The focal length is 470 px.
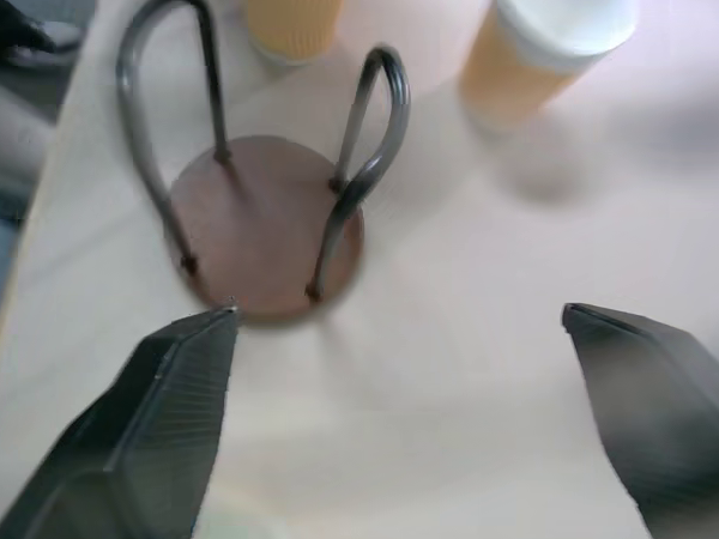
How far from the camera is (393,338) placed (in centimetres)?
26.4

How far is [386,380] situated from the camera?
25.7cm

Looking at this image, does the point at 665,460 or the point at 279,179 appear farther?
the point at 279,179

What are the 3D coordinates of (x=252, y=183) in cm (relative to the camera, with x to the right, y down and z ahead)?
(-6.1, -4.8, 26.8)

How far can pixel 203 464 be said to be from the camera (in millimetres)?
77

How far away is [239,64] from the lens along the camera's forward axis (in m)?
0.29

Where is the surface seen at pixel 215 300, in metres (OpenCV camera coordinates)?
(-0.075, 0.016, 0.246)

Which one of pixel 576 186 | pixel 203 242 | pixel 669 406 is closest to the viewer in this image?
pixel 669 406

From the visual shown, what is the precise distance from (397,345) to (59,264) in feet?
0.60

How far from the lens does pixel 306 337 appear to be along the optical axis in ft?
0.83

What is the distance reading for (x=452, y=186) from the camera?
0.30 meters

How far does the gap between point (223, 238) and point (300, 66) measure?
0.418ft

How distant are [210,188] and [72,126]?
0.273ft

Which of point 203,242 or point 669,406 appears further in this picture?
point 203,242

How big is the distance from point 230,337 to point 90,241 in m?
0.19

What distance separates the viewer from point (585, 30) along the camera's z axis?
0.25m

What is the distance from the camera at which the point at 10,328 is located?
22.6 cm

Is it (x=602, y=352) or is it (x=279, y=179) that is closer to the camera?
(x=602, y=352)

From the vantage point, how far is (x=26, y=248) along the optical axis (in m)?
0.24

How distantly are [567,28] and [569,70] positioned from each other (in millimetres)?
21

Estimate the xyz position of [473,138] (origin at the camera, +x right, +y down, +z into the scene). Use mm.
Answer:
(77, -88, 317)

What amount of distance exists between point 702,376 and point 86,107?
0.30 m

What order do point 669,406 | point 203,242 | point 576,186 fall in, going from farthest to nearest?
point 576,186
point 203,242
point 669,406
